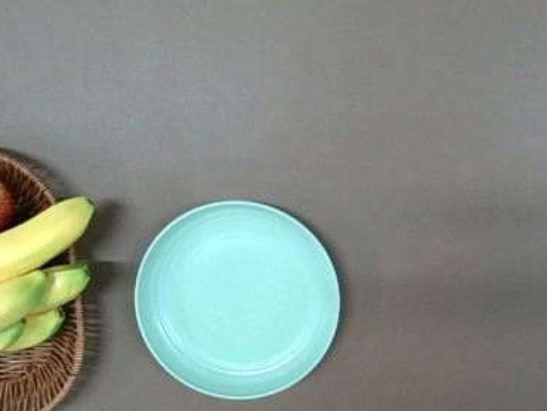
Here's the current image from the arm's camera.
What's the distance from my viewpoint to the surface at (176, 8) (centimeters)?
56.0 centimeters.

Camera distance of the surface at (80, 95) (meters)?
0.576 meters.

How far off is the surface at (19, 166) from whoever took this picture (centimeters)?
55.1 centimeters.

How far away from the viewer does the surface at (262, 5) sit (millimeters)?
552 millimeters.

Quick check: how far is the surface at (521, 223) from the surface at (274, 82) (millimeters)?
281 millimeters.

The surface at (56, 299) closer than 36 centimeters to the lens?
No.

